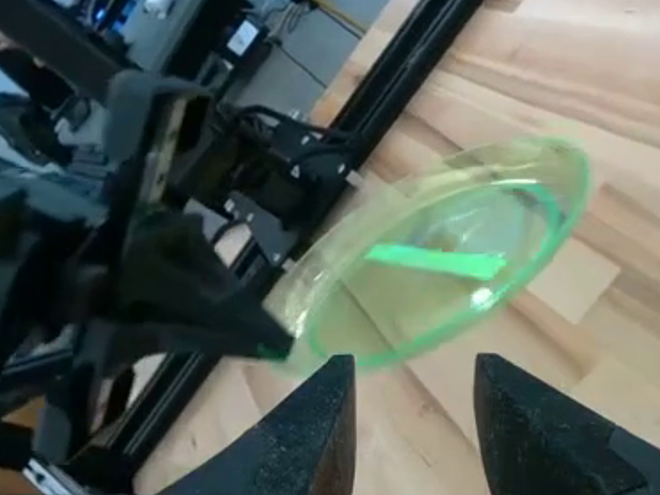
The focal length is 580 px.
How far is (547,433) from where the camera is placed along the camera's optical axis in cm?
7.1

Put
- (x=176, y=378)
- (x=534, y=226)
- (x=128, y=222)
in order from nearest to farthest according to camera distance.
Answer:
(x=128, y=222) → (x=534, y=226) → (x=176, y=378)

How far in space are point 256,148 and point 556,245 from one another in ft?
0.992

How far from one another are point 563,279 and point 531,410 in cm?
28.6

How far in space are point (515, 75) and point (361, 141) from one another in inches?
6.50

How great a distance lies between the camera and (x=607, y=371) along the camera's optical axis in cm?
29.2

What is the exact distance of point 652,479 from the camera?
0.057 meters

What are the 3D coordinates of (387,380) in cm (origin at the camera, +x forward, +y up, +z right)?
(41.2, -9.7, 4.2)

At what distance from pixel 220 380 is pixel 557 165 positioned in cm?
38.8

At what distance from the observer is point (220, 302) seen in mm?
250

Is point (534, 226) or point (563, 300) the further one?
point (534, 226)

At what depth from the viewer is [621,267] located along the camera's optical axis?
314 millimetres

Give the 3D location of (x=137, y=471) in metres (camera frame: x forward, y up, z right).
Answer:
(0.633, -0.247, -0.212)

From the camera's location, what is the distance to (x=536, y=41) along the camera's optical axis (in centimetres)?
46.4

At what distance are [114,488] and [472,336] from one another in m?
0.457

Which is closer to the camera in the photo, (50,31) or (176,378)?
(50,31)

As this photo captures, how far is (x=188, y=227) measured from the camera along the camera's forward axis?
272 millimetres

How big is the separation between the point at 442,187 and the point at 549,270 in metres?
0.137

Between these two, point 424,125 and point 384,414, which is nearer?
point 384,414

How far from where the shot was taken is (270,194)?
56.9 cm

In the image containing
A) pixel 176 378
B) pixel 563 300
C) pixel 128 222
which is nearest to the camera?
pixel 128 222

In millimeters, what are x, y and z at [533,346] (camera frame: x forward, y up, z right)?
(333, -59, 122)

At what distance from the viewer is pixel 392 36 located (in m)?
0.648
